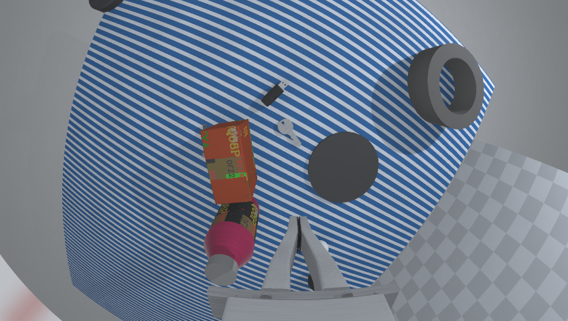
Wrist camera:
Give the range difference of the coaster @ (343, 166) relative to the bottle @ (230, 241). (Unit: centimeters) ~8.7 centimeters
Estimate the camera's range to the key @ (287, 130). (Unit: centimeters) ~27.4 centimeters
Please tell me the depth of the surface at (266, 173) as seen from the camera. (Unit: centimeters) ~29.2 centimeters
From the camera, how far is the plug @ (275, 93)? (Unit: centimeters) ~25.3 centimeters
